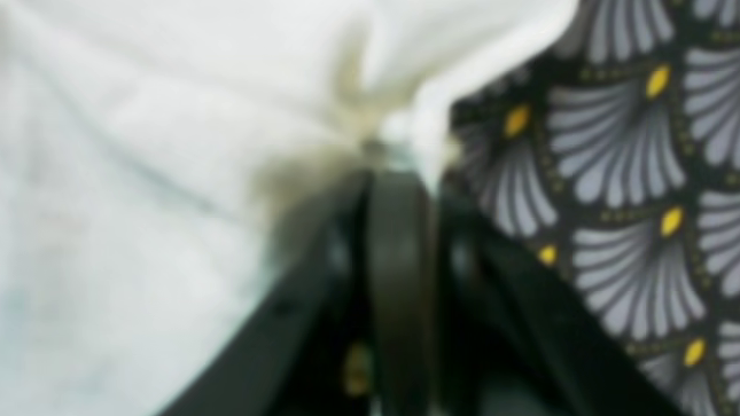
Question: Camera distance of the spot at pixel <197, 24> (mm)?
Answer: I'd estimate 114 mm.

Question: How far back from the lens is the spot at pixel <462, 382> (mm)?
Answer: The spot at pixel <462, 382> sits about 96 mm away.

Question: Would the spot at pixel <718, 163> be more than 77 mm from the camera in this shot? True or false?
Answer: True

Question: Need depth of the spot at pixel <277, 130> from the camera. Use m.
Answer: 0.109 m from the camera.

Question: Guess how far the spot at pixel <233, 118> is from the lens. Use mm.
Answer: Somewhere near 111 mm.

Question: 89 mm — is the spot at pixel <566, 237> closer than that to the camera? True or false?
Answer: False

